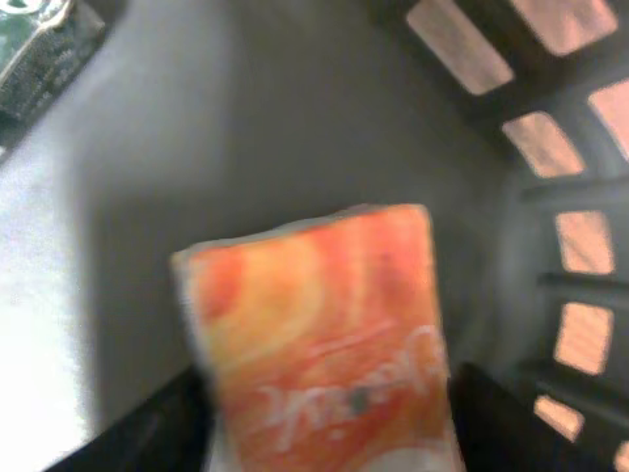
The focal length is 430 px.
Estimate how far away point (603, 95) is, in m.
0.080
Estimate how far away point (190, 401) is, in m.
0.083
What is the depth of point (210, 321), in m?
0.082
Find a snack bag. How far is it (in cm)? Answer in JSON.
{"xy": [312, 303], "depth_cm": 8.5}
